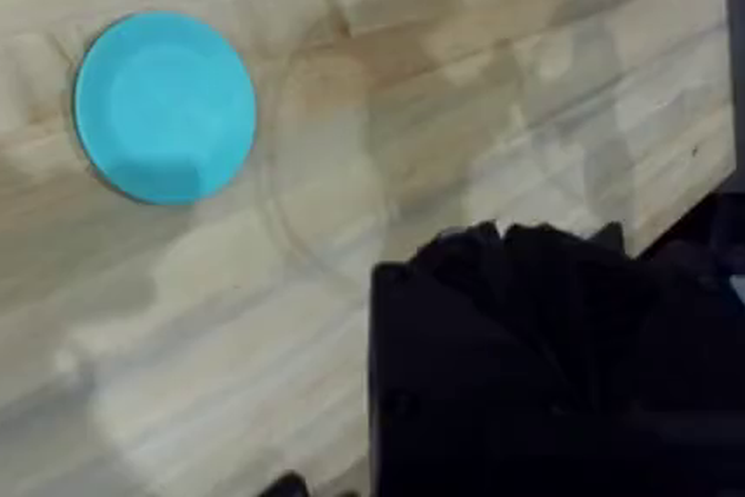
Q: How wide is the teal plate at x=165, y=99 where the fingers would close on it?
A. 6 cm
B. 11 cm
A: B. 11 cm
Q: Estimate how far from the lens the teal plate at x=165, y=99 is.
A. 39 cm
B. 24 cm
A: A. 39 cm
